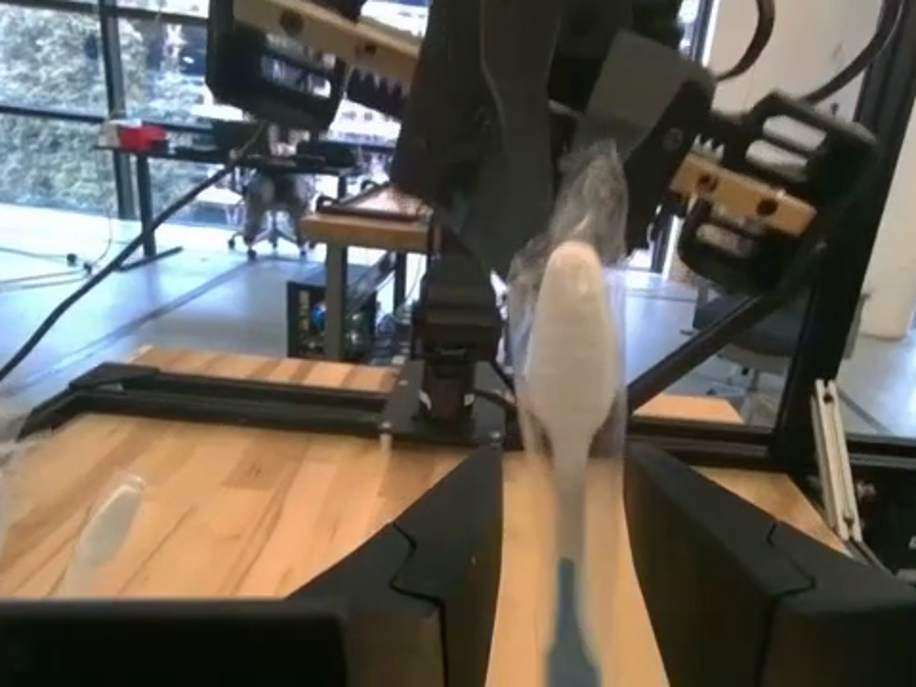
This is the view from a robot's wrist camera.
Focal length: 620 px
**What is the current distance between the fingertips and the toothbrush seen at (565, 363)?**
23 millimeters

